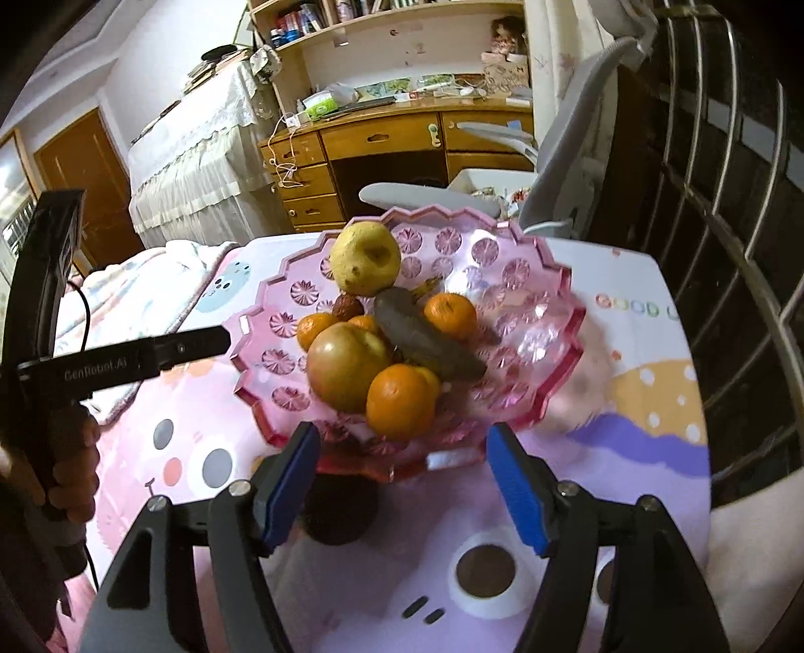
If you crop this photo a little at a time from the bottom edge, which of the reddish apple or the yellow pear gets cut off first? The reddish apple
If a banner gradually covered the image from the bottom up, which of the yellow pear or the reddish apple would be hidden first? The reddish apple
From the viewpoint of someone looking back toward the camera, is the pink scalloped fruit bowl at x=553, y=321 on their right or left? Left
